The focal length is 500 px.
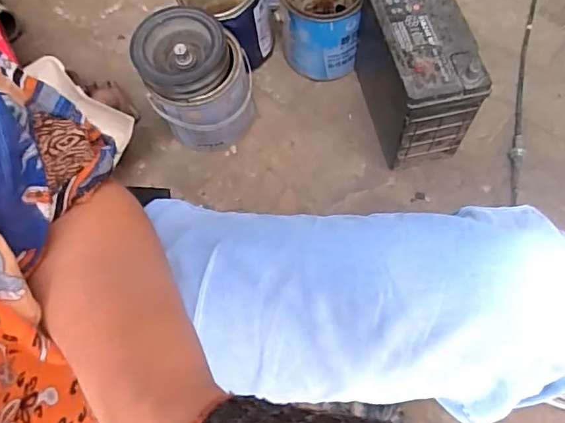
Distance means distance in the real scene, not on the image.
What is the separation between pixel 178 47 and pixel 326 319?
0.572 metres

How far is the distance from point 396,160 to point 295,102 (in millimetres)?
229

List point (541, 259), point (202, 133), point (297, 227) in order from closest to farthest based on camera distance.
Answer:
point (541, 259)
point (297, 227)
point (202, 133)

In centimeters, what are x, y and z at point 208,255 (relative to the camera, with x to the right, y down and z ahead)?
(-5.8, 3.5, 39.3)

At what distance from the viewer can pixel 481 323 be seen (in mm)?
284

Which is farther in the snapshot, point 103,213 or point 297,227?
point 297,227

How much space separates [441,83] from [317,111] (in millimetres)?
287

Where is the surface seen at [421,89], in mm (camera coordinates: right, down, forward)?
(191, -167, 668)

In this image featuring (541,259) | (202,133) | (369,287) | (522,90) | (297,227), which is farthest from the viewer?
(522,90)

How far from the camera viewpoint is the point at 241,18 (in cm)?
83.3

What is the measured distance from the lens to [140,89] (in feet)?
3.060

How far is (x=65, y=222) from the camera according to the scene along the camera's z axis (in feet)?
0.938

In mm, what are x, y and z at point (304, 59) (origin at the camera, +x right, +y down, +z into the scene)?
(41, -276, 900)

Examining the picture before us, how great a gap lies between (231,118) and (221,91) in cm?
4.5

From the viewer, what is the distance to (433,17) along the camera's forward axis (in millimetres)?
716

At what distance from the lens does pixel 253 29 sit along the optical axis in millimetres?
871

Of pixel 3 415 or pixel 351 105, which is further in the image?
pixel 351 105

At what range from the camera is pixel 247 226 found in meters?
0.405

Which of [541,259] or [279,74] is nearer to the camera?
[541,259]

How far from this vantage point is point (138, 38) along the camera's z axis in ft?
2.456

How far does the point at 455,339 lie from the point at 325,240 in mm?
108

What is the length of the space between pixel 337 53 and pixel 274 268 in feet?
2.011

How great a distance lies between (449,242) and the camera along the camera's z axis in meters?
0.304
